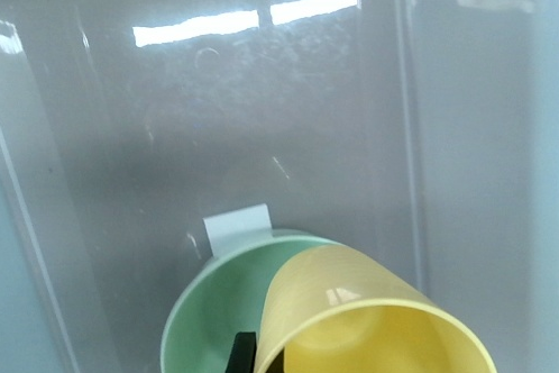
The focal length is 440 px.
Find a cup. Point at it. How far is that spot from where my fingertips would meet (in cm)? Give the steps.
Where the fingertips would meet: at (259, 358), depth: about 16.4 cm
Cup: at (356, 329), depth: about 20.4 cm
Forward = object depth - fingertip depth = 20.4 - 16.4 = 4.0 cm
Right of the fingertips: about 4.3 cm
Down from the fingertips: about 0.2 cm
Distance = sqrt(forward^2 + right^2 + down^2) = sqrt(4.0^2 + 4.3^2 + 0.2^2) = 5.9 cm
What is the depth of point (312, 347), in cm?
20.2
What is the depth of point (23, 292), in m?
0.22
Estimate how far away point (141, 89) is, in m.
0.21
